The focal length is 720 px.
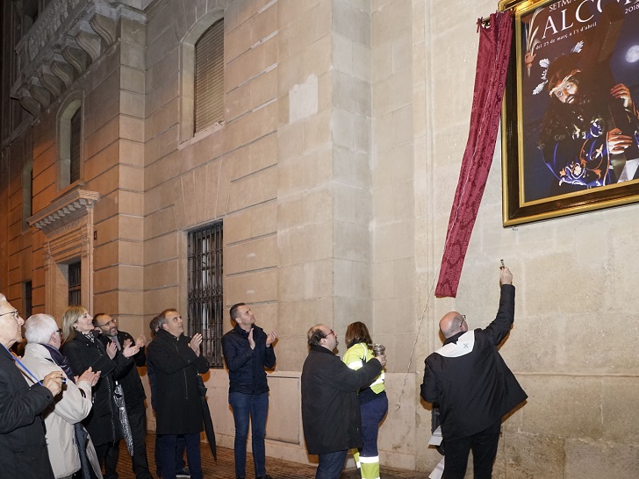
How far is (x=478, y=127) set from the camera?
7891 mm

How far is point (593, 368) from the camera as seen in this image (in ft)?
22.5

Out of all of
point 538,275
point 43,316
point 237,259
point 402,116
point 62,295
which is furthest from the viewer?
point 62,295

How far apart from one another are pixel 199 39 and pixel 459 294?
7826 mm

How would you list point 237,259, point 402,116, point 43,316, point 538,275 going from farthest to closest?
point 237,259 > point 402,116 > point 538,275 > point 43,316

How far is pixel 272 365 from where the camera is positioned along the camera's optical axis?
8451 millimetres

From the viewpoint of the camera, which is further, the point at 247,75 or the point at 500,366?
the point at 247,75

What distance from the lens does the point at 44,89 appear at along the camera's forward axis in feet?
61.0

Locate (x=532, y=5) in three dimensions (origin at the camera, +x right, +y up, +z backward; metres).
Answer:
(2.23, 2.45, -7.55)

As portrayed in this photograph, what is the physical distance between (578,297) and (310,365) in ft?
9.16

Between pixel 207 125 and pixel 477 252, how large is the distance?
6701mm

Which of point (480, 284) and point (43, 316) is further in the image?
point (480, 284)

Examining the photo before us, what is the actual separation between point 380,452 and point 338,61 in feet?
17.0

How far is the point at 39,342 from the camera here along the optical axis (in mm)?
5279

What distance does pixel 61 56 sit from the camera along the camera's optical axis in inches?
672

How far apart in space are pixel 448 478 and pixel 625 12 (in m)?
4.54

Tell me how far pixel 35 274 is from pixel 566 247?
15602 mm

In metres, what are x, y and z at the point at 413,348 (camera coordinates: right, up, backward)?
(1.19, -1.38, -9.08)

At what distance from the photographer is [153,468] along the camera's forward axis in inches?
368

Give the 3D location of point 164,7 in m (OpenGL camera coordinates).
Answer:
(-3.07, 4.60, -14.24)

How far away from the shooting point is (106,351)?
7247 millimetres

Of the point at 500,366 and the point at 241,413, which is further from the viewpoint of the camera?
the point at 241,413

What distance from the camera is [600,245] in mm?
6873
